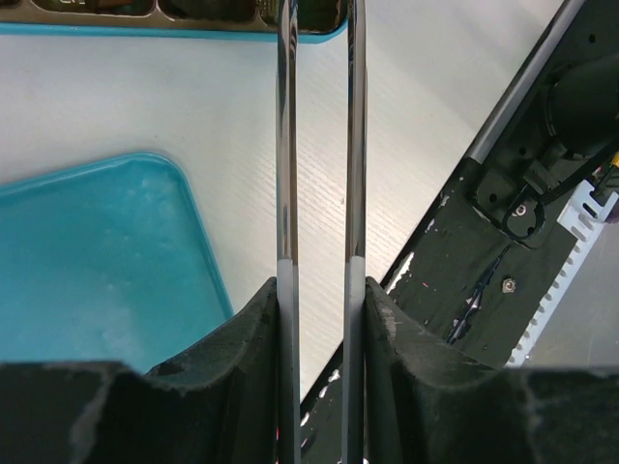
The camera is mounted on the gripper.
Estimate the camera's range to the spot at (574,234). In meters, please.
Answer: 0.308 m
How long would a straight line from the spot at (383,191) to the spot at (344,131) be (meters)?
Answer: 0.046 m
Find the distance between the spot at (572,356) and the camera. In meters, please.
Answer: 0.316 m
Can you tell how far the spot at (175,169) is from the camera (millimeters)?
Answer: 234 mm
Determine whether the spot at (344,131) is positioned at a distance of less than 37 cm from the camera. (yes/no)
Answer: yes
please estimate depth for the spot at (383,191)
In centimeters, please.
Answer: 27.0 cm
